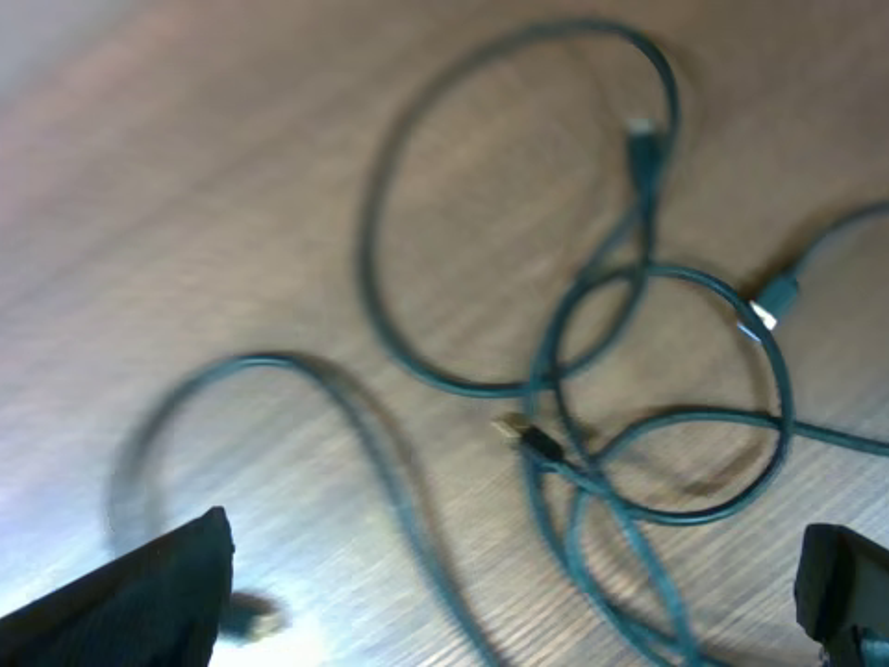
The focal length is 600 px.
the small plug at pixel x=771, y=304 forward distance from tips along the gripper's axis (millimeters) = 176
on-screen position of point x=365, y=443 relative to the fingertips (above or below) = above
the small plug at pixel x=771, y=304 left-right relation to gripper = right
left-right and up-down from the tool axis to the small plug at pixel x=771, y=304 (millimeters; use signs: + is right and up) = (109, -28)
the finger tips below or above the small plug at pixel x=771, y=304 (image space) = below
